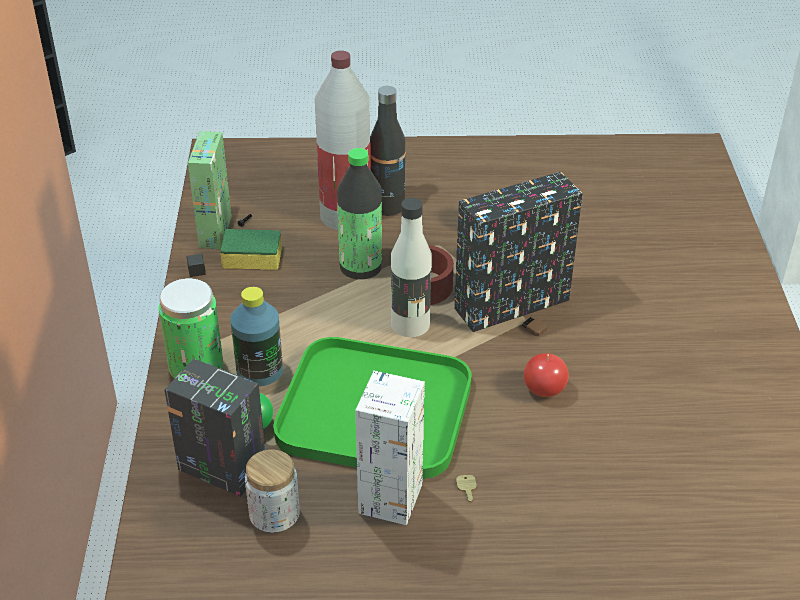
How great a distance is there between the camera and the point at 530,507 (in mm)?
1613

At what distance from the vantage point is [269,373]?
1772mm

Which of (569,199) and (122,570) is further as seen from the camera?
(569,199)

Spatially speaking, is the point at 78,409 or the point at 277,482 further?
the point at 78,409

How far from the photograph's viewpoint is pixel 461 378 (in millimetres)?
1792

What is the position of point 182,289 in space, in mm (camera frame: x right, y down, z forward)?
(-309, -15, 1726)

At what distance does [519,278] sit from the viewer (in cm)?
184.4

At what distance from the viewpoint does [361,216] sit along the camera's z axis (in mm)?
1885

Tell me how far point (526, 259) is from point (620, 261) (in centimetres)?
25.1

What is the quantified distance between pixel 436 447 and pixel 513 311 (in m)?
0.30

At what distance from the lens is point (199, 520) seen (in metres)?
1.59

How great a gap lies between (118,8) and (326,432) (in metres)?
2.86

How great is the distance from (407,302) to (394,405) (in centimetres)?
36.0

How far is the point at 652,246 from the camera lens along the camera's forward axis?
2036 millimetres

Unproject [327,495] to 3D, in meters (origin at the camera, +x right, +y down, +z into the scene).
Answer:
(-0.097, 0.262, 1.628)

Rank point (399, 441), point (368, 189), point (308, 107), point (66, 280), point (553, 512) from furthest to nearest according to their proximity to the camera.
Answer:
point (308, 107), point (66, 280), point (368, 189), point (553, 512), point (399, 441)

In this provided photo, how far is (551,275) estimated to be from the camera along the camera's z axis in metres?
1.87
